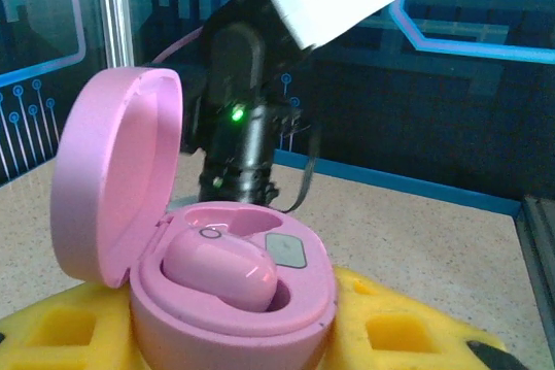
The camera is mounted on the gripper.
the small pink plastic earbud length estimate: 2.0 centimeters
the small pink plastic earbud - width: 1.1 centimeters
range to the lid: 5.9 centimeters
